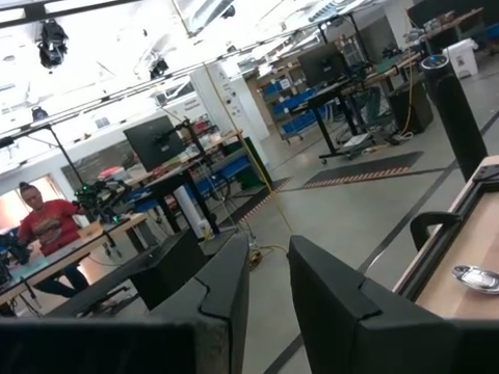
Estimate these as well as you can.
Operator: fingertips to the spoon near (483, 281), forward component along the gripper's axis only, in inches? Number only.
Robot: 10.0
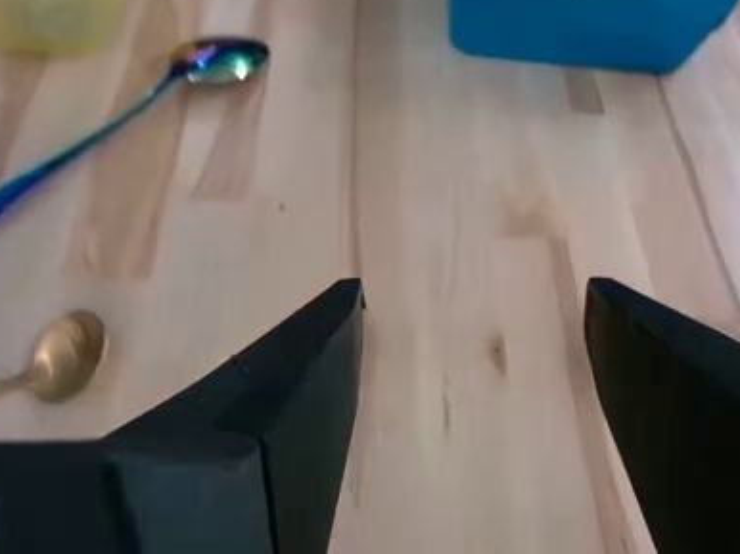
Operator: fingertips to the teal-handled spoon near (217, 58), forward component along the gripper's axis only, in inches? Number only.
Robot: 11.2
